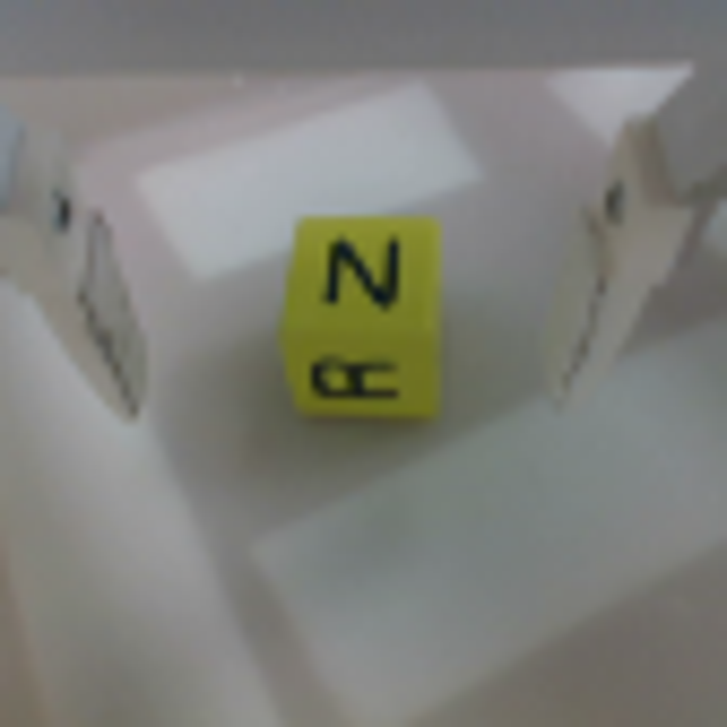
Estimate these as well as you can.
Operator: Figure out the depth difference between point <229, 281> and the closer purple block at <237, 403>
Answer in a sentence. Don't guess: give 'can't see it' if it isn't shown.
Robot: can't see it
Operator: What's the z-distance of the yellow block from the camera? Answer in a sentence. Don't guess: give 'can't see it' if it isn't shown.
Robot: The camera is separated from the yellow block by 0.191 m.
